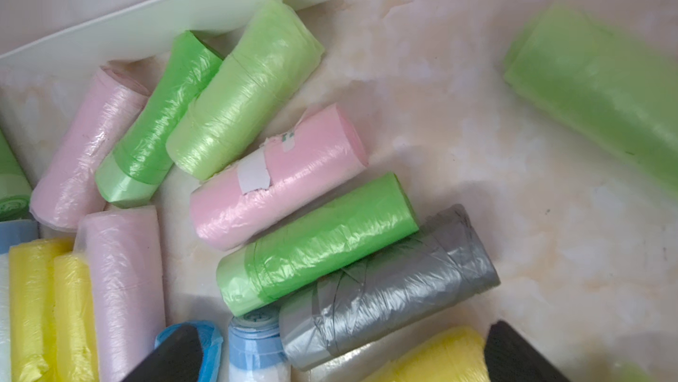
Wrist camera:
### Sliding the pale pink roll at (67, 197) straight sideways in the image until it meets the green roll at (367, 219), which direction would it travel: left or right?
Right.

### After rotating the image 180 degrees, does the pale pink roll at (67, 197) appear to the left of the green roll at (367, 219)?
No.

